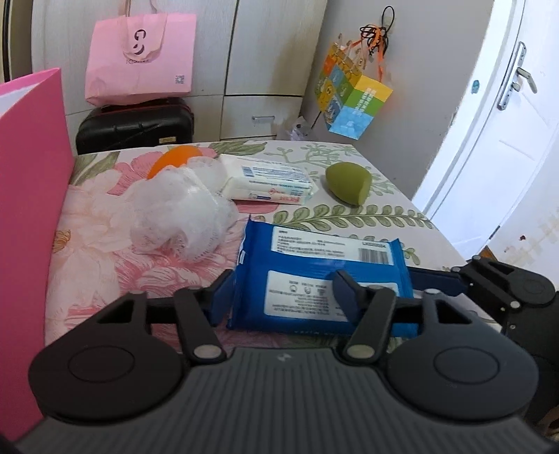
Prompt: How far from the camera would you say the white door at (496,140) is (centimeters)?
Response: Estimated at 55.6cm.

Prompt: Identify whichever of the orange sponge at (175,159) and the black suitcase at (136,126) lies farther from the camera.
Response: The black suitcase sits farther back.

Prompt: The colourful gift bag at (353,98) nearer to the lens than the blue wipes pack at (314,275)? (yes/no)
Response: No.

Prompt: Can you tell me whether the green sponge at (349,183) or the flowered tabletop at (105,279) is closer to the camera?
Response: The closer one is the flowered tabletop.

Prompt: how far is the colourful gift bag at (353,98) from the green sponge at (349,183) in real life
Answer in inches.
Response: About 18.9in, straight-line.

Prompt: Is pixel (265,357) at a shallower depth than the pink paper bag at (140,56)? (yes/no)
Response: Yes.

